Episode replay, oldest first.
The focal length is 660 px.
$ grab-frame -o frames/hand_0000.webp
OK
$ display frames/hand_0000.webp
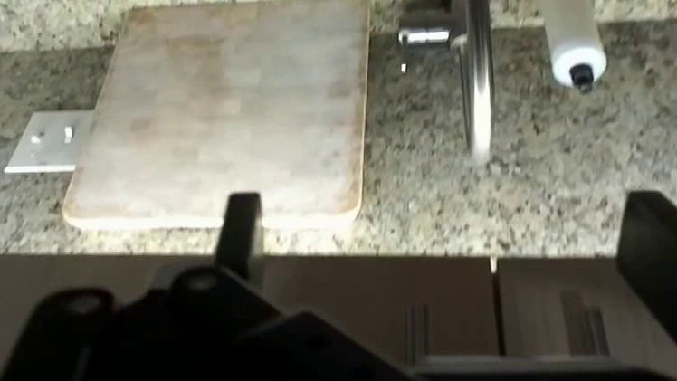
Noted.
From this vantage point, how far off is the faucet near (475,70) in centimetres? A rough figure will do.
65
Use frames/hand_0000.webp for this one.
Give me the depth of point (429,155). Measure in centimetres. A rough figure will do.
87
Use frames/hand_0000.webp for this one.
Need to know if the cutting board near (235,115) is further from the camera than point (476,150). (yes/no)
Yes
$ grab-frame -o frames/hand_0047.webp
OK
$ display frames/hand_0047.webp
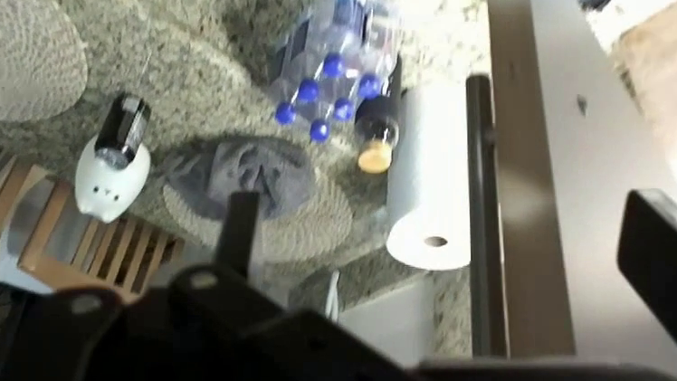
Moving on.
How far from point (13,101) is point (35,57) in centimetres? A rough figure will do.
15
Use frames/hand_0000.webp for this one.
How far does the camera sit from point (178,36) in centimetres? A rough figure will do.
98
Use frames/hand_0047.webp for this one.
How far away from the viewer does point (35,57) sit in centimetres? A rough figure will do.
104
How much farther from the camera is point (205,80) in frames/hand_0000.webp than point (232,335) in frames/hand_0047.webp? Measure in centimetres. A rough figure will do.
83
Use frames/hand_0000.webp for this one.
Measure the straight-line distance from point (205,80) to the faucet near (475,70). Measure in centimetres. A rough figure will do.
43
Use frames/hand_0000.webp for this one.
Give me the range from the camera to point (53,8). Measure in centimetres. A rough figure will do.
104
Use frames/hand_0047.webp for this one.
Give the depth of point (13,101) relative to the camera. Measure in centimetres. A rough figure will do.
114
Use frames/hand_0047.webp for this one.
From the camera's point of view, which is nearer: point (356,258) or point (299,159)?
point (299,159)
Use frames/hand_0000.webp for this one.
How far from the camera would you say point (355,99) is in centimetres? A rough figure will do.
87
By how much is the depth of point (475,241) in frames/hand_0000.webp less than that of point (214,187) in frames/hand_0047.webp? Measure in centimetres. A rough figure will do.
39
